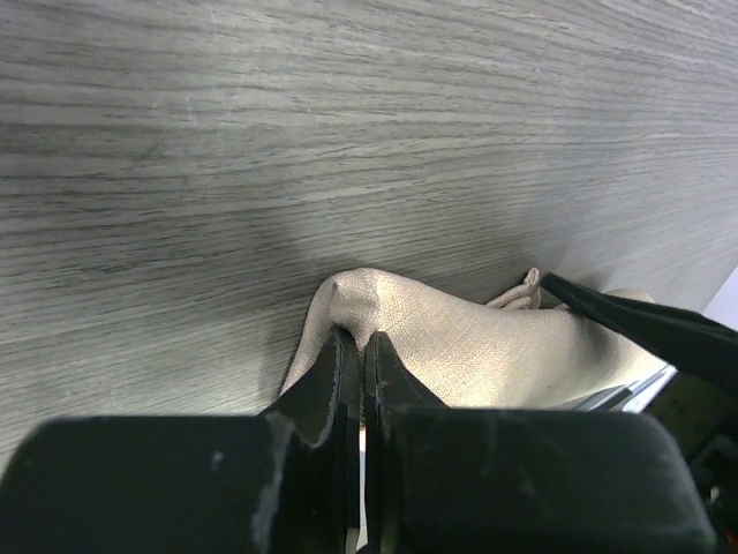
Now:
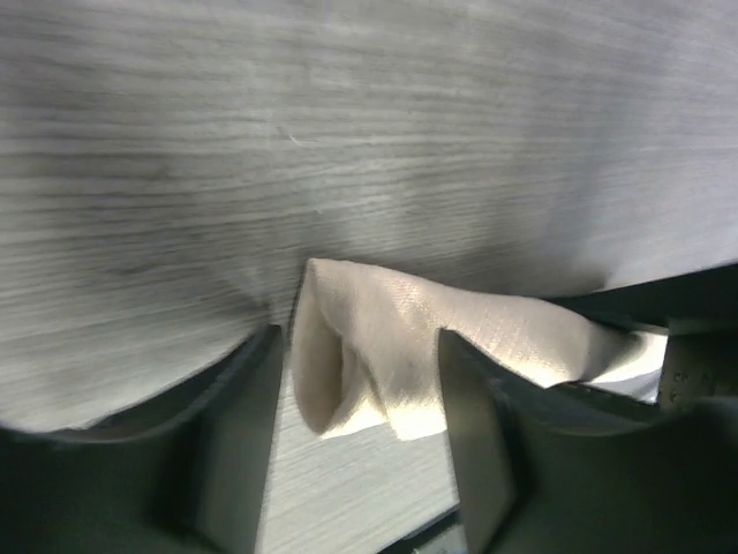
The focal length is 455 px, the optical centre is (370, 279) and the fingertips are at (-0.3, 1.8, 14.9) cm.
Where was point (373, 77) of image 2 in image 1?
[405, 41]
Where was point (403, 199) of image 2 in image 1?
[425, 185]
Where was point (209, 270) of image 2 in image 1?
[208, 266]
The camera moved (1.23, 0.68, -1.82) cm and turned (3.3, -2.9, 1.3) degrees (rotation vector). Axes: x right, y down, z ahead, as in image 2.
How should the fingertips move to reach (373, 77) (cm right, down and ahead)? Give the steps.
Same point in image 1: (405, 41)
Lens distortion: small
With the camera's turn undone = (405, 41) rotated by (-3.3, 2.9, -1.3) degrees = (422, 71)
Parallax in x = 422 - 373 = 49 px
Pixels from centre = 422 - 370 = 52 px
Depth = (focal length × move right - pixels from centre × move ahead) / parallax = (455 × 1.23 - 52 × (-1.82)) / 49 = (559.65 - (-94.64)) / 49 = 654.29 / 49 = 13.4 cm
Right of the camera = (x - centre x) × depth / focal length = (373 - 370) × 13.4 / 455 = 0.1 cm
Down from the camera = (y - centre y) × depth / focal length = (77 - 279) × 13.4 / 455 = -5.9 cm
Offset = (right, down, depth) - fingertips = (0.1, -5.9, 13.4) - (-0.3, 1.8, 14.9) = (0.4, -7.7, -1.5) cm
Between the fingers? no
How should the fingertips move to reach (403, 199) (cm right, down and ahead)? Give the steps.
Same point in image 1: (425, 185)
Lens distortion: small
With the camera's turn undone = (425, 185) rotated by (-3.3, 2.9, -1.3) degrees = (446, 210)
Parallax in x = 446 - 403 = 43 px
Pixels from centre = 446 - 370 = 76 px
Depth = (focal length × move right - pixels from centre × move ahead) / parallax = (455 × 1.23 - 76 × (-1.82)) / 43 = (559.65 - (-138.32)) / 43 = 697.97 / 43 = 16.2 cm
Right of the camera = (x - centre x) × depth / focal length = (403 - 370) × 16.2 / 455 = 1.2 cm
Down from the camera = (y - centre y) × depth / focal length = (199 - 279) × 16.2 / 455 = -2.8 cm
Offset = (right, down, depth) - fingertips = (1.2, -2.8, 16.2) - (-0.3, 1.8, 14.9) = (1.5, -4.6, 1.3) cm
Between the fingers? no
